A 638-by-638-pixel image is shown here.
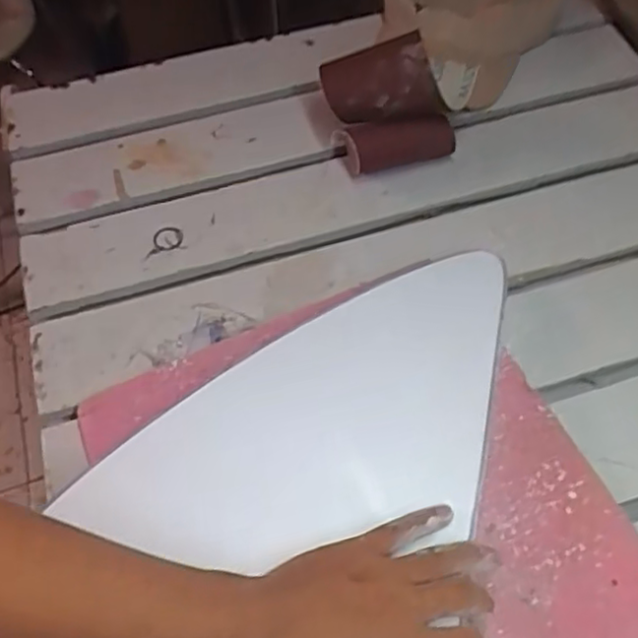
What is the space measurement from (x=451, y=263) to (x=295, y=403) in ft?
0.578

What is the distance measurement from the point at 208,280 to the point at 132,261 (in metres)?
0.072

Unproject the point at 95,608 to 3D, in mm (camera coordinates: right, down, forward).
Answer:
(-106, 137, 318)

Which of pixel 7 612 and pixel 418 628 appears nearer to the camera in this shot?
pixel 7 612

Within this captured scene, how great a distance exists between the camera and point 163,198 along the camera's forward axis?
66.6cm

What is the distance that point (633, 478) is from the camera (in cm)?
51.0

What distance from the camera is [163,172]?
677 millimetres

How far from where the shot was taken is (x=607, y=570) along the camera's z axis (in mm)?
463

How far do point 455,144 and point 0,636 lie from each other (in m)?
0.557

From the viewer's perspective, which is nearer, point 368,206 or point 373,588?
point 373,588

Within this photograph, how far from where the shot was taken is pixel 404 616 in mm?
388

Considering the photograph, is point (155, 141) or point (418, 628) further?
point (155, 141)

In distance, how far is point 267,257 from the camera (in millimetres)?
627

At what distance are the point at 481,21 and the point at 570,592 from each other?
0.590m

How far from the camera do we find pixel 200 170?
67.4 cm

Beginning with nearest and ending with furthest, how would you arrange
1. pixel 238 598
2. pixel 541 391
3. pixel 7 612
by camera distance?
pixel 7 612
pixel 238 598
pixel 541 391

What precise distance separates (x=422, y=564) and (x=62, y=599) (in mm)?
206

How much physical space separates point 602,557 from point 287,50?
601 millimetres

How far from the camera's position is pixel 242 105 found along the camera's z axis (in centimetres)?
72.3

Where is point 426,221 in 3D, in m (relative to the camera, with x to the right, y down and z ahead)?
(0.103, -0.094, 0.645)

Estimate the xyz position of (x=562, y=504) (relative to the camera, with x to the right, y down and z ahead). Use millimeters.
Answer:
(177, 134, 487)

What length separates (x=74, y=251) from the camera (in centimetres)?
62.6

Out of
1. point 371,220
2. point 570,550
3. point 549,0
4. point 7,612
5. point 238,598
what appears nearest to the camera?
point 7,612
